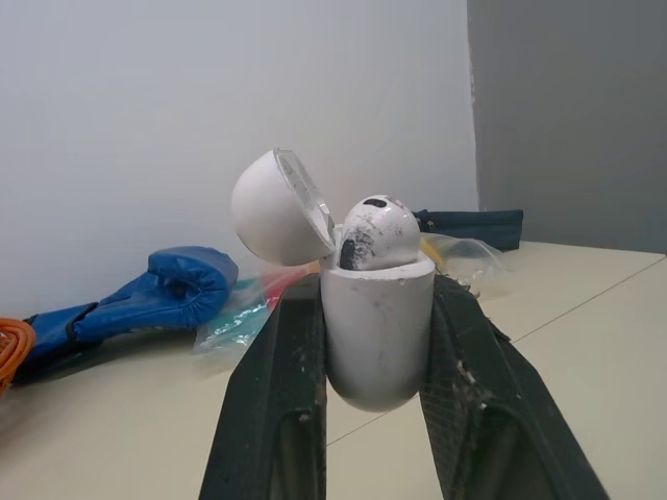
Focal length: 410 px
Work out how far the point at (434, 214) is from the camera's viewpoint. I need it in inches. -> Approximately 25.9 inches.
Along the optical axis, what's the offset from the point at (356, 277) to the point at (431, 125) (inches)? -> Approximately 29.7 inches.
closest to cam between the point at (444, 170) and the point at (67, 321)? -> That would be the point at (67, 321).
Is the point at (415, 256) more in the foreground than the point at (470, 241)? (Y/N) -> Y
Q: distance between the point at (444, 170) and the point at (67, 321) (inches)? -> Roughly 27.8 inches.
need distance the point at (431, 125) to the point at (356, 277)
I need it in inches. -> I get 32.2 inches.
